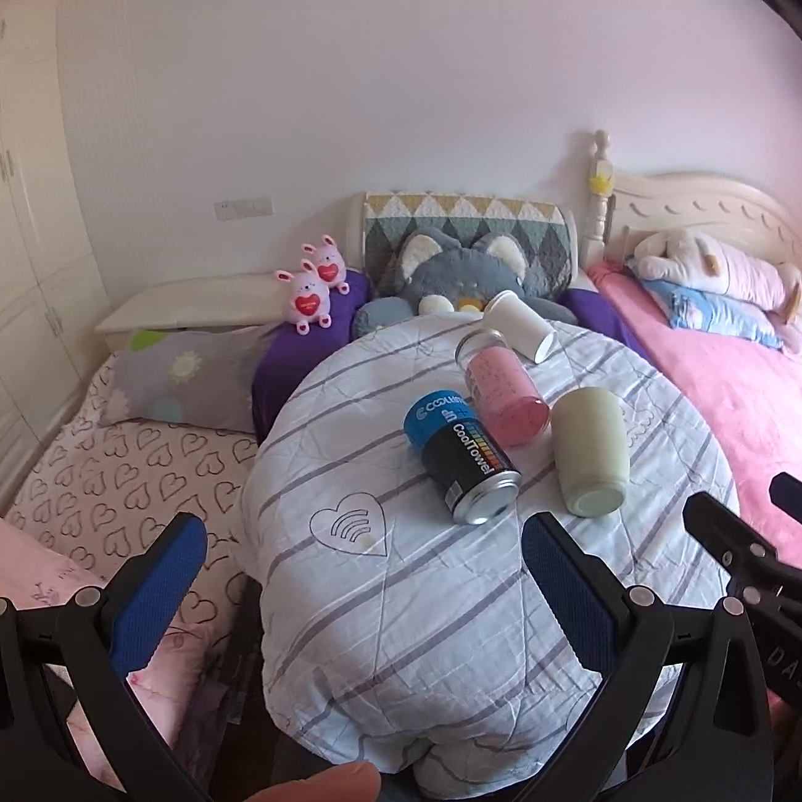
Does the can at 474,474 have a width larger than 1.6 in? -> yes
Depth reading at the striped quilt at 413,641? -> 9.1 in
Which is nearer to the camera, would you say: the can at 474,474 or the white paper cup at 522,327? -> the can
